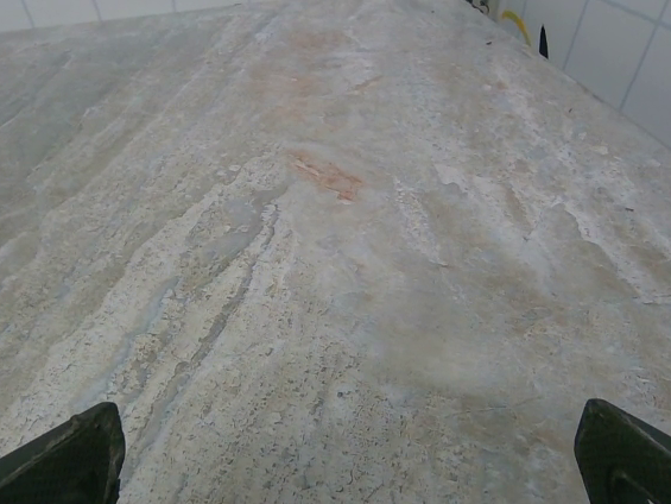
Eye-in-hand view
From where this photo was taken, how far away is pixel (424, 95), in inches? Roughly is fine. The depth is 12 in.
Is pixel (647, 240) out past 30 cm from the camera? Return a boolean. false
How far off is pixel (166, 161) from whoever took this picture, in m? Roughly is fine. I'd estimate 0.25 m.
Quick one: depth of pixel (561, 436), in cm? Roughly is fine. Close to 14 cm.
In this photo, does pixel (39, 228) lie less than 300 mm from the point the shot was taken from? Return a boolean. true
